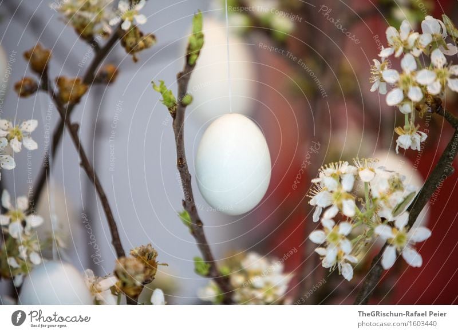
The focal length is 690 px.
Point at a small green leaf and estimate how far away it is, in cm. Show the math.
Position in the image: (195, 39)
Edges: (192, 65), (199, 10)
Apparent size = √((199 - 192)² + (65 - 10)²) = 55 px
Real size ≈ 3.2 cm
Depth = focal length · real size / apparent size = 690 · 3.2 / 55 = 40.1 cm
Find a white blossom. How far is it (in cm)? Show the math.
Position in the image: (252, 281)
Edges: (197, 292), (291, 274)
Apparent size = √((291 - 197)² + (292 - 274)²) = 96 px
Real size ≈ 5.6 cm
Depth = focal length · real size / apparent size = 690 · 5.6 / 96 = 40.2 cm
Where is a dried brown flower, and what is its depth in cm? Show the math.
Position in the image: (136, 41)
Edges: (121, 42), (155, 40)
Apparent size = √((155 - 121)² + (42 - 40)²) = 34 px
Real size ≈ 2.0 cm
Depth = focal length · real size / apparent size = 690 · 2.0 / 34 = 40.6 cm
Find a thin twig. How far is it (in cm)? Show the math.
Position in the image: (189, 187)
Edges: (177, 76), (223, 302)
Apparent size = √((223 - 177)² + (302 - 76)²) = 231 px
Real size ≈ 13.5 cm
Depth = focal length · real size / apparent size = 690 · 13.5 / 231 = 40.3 cm
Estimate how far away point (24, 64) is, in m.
0.401
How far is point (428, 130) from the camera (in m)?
0.402
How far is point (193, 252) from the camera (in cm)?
40.5
